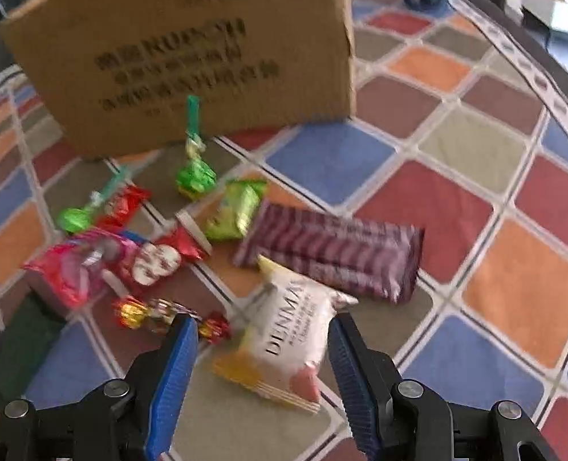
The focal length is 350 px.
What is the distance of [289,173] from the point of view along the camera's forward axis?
22.7 centimetres

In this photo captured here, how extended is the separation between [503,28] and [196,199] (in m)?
0.41

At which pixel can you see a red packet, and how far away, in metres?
[161,260], 0.181 metres

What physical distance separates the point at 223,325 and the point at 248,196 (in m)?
0.08

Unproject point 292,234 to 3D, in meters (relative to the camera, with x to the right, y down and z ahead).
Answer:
(0.005, 0.002, 0.189)

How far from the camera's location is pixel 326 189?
215 millimetres

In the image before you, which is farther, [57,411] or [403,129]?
[403,129]

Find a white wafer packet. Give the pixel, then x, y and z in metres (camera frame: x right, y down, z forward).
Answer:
[286,348], at (0.001, 0.048, 0.138)

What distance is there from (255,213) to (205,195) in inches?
1.70

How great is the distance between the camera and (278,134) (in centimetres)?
25.2

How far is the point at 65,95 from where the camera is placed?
0.687 feet

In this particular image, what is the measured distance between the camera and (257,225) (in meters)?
0.20

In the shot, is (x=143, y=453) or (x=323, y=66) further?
(x=323, y=66)

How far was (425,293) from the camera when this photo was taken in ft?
0.55

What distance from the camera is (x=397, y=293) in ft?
0.54

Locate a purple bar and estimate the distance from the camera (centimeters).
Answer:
[332,254], 17.7 centimeters

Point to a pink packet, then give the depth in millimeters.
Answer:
[81,271], 166 millimeters

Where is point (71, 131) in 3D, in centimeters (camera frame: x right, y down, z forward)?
(-17.1, -8.0, 24.0)

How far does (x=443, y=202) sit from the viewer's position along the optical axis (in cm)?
19.6

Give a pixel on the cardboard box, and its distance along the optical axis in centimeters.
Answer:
(195, 40), 18.5 centimeters

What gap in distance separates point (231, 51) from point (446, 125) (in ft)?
0.53

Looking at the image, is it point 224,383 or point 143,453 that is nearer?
point 143,453
